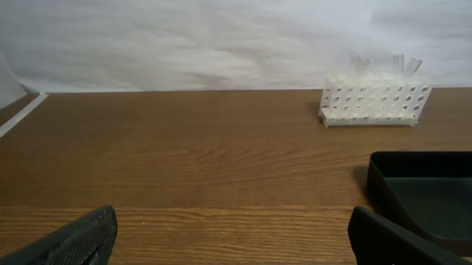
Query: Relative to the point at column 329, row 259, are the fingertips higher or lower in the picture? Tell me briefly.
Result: The fingertips are higher in the picture.
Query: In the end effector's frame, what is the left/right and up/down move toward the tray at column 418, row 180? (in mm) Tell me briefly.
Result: Move 255 mm right and 138 mm down.
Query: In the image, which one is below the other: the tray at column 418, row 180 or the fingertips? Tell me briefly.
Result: In the image, the fingertips are below the tray at column 418, row 180.
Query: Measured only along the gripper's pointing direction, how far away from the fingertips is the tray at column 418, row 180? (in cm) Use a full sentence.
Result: In the gripper's forward direction, the gap from the tips to the tray at column 418, row 180 measures 21.9 cm.
